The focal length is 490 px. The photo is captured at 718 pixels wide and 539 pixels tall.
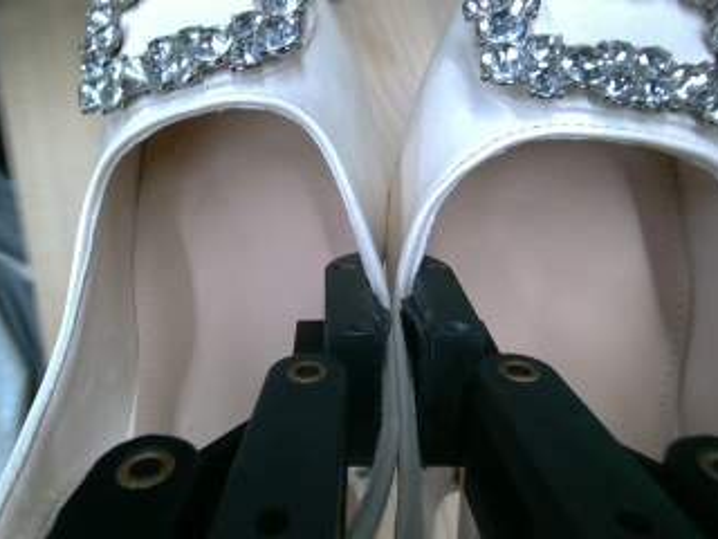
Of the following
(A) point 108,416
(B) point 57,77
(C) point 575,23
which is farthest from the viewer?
(B) point 57,77

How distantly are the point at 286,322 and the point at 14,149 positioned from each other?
264 millimetres

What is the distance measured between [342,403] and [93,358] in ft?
0.341

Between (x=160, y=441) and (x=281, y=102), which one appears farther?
(x=281, y=102)

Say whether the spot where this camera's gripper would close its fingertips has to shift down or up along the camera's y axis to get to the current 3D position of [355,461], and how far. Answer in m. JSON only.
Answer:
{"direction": "down", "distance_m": 0.027}

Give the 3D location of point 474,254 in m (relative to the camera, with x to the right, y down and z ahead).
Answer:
(0.041, -0.005, 0.176)

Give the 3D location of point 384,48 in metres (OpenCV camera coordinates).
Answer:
(0.015, -0.129, 0.285)

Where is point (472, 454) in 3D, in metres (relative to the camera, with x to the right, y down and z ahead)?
(0.017, 0.028, 0.073)

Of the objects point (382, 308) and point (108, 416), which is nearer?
point (382, 308)

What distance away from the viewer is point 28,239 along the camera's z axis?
11.75 inches

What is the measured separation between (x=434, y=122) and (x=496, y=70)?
20 mm

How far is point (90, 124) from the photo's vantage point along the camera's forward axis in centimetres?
30.3

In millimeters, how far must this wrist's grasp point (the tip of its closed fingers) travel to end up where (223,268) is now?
80

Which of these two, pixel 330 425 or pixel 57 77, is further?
pixel 57 77

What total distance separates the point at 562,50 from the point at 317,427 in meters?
0.088

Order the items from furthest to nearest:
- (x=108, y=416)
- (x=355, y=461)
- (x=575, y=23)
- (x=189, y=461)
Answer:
(x=108, y=416), (x=575, y=23), (x=355, y=461), (x=189, y=461)

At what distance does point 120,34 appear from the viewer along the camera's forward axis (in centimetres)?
12.5

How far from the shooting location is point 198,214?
0.561 ft

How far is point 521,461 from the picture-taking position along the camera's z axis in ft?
0.187

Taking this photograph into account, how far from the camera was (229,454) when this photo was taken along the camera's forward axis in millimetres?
65

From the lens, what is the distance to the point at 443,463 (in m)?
0.081

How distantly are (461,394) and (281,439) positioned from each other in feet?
0.106

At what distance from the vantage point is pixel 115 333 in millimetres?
153

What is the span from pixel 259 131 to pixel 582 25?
10.4cm

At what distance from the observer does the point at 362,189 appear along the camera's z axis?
0.430ft

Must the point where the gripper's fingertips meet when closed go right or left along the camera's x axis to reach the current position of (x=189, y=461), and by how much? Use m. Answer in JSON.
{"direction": "left", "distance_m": 0.025}

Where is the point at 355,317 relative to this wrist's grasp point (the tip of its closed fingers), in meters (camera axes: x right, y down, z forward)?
(-0.006, 0.002, -0.031)
